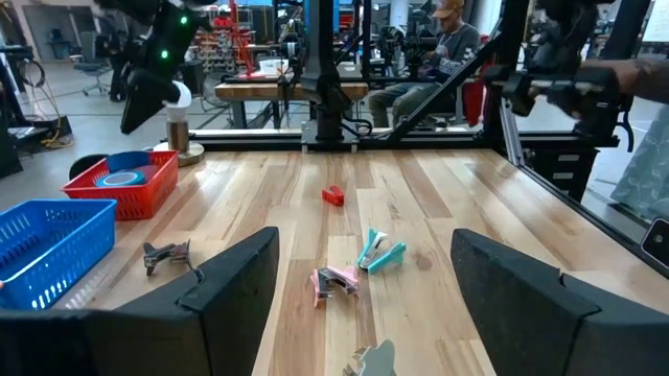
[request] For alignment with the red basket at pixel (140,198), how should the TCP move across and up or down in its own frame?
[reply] left 28.1 centimetres / down 11.2 centimetres
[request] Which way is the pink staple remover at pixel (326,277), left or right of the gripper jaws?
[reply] left
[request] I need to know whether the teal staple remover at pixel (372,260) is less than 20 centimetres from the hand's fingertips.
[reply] no
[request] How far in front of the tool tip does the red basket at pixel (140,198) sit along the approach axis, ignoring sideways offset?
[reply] 33.3 centimetres
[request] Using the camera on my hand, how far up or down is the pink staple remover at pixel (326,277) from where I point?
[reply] down 14.5 centimetres
